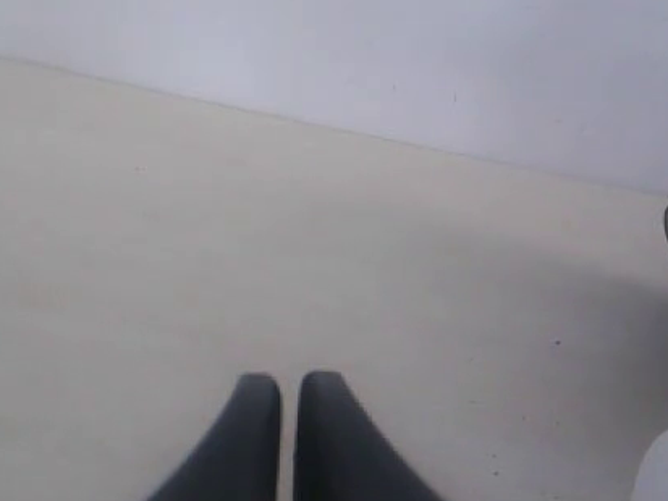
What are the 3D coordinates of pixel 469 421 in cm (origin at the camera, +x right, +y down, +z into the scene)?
(6.2, 7.9, 37.1)

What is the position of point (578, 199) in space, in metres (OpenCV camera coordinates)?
(0.191, -0.040, 0.634)

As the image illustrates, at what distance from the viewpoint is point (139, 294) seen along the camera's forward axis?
0.399 m

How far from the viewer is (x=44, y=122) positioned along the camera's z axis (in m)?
0.543

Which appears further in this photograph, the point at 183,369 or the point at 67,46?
the point at 67,46

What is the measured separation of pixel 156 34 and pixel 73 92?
0.267ft

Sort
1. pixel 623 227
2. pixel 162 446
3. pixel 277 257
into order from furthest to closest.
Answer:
1. pixel 623 227
2. pixel 277 257
3. pixel 162 446

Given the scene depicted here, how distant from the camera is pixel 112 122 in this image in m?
0.566

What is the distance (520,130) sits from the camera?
2.177ft

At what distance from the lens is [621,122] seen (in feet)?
2.164

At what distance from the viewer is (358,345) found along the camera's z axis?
15.84 inches

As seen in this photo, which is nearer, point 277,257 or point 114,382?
point 114,382

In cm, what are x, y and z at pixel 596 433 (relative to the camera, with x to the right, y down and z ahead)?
(12.4, 8.7, 38.5)

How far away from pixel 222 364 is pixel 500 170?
357 millimetres

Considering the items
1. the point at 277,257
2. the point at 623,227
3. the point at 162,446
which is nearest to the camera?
the point at 162,446

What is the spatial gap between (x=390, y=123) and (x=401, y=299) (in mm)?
250

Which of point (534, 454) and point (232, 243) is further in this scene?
point (232, 243)

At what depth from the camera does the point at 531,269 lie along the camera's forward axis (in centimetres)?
51.5

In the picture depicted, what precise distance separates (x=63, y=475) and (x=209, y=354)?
0.095 m

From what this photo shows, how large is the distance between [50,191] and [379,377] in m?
0.229

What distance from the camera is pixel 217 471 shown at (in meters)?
0.084

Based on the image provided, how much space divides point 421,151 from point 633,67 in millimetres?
174

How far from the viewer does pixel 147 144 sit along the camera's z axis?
55.0 cm
